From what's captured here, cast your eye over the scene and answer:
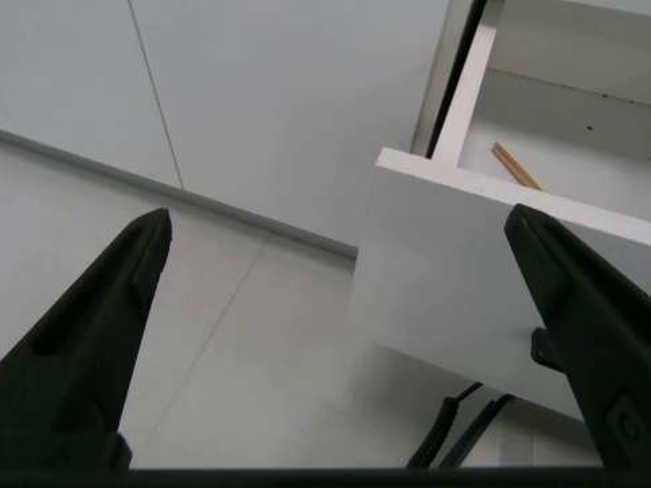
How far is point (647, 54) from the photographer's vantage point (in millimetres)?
503

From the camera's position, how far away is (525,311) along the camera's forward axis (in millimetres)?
269

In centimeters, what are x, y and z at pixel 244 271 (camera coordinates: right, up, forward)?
(-13.8, -4.7, 75.0)

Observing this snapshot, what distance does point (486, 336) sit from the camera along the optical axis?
11.94 inches

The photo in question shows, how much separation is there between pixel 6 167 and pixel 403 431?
91.9 centimetres

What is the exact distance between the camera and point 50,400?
0.228ft

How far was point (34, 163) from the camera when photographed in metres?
0.898

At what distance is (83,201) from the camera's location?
2.770ft

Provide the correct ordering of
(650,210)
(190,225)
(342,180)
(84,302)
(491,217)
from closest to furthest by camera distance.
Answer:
(84,302)
(491,217)
(650,210)
(342,180)
(190,225)

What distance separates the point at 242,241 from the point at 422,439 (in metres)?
0.430

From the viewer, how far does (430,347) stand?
339mm

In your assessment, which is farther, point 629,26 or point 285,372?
point 285,372

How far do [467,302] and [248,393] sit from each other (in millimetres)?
441

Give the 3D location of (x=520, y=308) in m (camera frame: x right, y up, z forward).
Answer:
(0.117, -0.039, 0.269)

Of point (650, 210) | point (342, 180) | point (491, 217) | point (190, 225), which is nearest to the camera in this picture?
point (491, 217)

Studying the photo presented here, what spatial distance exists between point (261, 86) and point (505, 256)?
39.5cm

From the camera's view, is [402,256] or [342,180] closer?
[402,256]

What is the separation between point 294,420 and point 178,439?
0.525 ft

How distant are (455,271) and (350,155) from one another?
325 millimetres

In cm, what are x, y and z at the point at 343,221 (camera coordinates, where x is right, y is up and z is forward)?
(2.6, 3.3, 66.2)

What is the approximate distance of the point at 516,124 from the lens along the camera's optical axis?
20.50 inches

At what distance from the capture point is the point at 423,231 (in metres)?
0.250

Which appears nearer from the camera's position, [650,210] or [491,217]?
[491,217]
